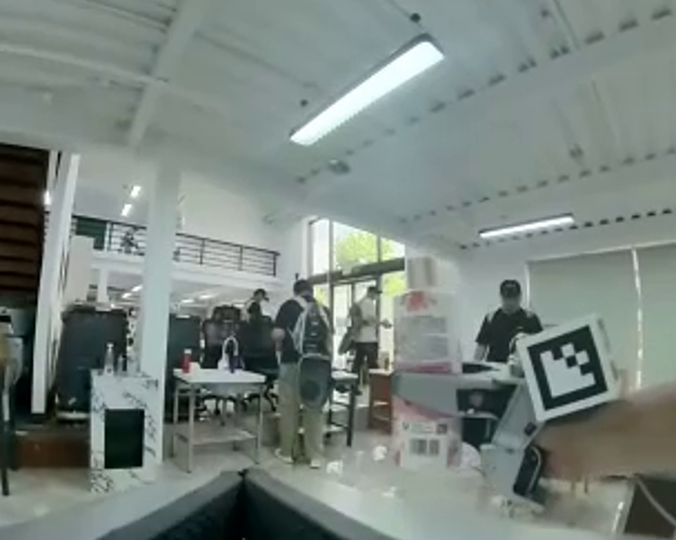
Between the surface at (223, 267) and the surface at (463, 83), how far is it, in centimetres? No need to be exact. Estimated: 508 centimetres.
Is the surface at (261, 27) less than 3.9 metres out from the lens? Yes
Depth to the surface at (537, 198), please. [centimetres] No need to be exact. 423 centimetres from the camera.
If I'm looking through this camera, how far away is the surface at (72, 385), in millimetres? I'd estimate 2027 millimetres.
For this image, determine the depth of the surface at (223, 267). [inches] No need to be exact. The surface at (223, 267) sits about 243 inches away.
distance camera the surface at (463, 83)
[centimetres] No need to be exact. Depth: 235 centimetres.
